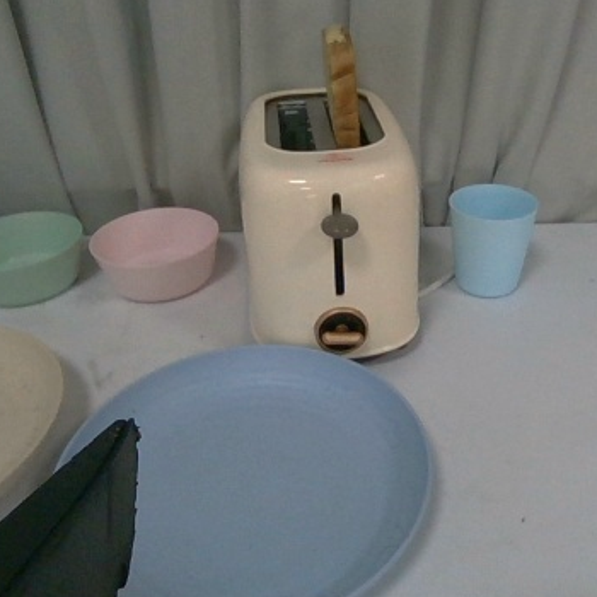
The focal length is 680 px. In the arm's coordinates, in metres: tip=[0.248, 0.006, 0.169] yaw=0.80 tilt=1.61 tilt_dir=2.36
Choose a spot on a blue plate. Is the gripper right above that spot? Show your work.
Blue plate: pixel (256, 486)
Going straight down, the gripper lands: below the image
Gap right in the image ≈ -0.064 m
Gap up in the image ≈ 0.235 m
Image right, in the arm's axes = (cos(yaw), sin(yaw)) = (cos(0.80), sin(0.80)) = (0.697, 0.717)
Image up, in the arm's axes = (-sin(yaw), cos(yaw)) = (-0.717, 0.697)
Move = gap right · image right + gap up · image up = -0.064 · (0.697, 0.717) + 0.235 · (-0.717, 0.697) = (-0.213, 0.118) m
New position = tip + move = (0.248, 0.006) + (-0.213, 0.118) = (0.035, 0.124) m
Length of the move = √((-0.213)² + 0.118²) = 0.244 m
Lined up (within 0.02 m)? 0.244 ≥ 0.02, so no
